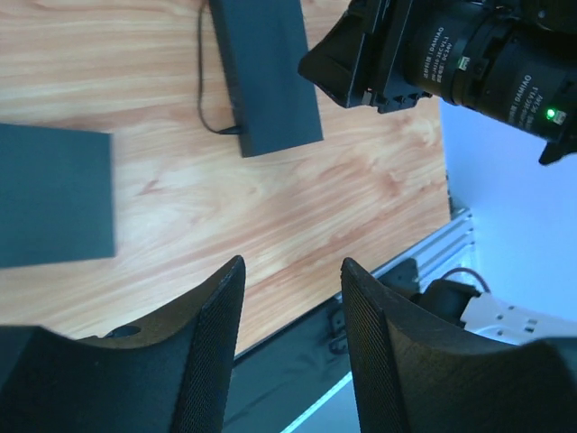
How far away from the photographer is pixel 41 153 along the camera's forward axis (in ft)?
0.81

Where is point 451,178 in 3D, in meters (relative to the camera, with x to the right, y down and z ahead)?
(0.316, -0.083, 0.707)

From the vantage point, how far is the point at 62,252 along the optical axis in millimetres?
260

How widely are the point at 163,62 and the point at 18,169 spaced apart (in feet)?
0.49

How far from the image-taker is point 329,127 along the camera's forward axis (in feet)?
1.48

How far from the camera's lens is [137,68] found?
30.5 centimetres

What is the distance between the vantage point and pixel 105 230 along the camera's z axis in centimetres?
27.7

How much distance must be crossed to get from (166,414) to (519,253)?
29.60 inches

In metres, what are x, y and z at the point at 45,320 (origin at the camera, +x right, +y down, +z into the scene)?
(-0.199, 0.081, 0.277)

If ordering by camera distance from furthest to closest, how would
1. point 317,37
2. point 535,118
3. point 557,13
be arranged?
1. point 317,37
2. point 535,118
3. point 557,13

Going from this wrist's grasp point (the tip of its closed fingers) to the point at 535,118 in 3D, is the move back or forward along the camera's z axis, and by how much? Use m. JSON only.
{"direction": "forward", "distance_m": 0.036}

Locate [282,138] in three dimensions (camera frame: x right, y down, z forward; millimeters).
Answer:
(-13, -86, 376)

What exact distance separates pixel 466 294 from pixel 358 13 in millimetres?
334

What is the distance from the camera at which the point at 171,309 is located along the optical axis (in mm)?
91

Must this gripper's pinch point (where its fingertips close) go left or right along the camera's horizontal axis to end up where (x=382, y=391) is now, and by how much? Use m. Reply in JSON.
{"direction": "right", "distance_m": 0.022}

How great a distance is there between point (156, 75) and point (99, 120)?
0.216ft

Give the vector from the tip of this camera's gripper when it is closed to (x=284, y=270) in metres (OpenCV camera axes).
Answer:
(-0.011, 0.041, 0.274)

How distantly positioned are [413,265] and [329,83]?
0.39 m

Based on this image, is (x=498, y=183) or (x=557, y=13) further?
(x=498, y=183)

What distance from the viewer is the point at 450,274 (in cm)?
65.0

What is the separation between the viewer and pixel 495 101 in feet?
0.64

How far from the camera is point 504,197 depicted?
2.120ft

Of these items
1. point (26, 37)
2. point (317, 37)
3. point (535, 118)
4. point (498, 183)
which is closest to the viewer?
point (535, 118)

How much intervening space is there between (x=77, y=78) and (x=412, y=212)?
0.48 metres

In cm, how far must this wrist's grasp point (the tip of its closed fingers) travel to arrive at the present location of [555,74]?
16.2

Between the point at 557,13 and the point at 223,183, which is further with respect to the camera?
the point at 223,183

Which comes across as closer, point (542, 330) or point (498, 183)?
point (542, 330)
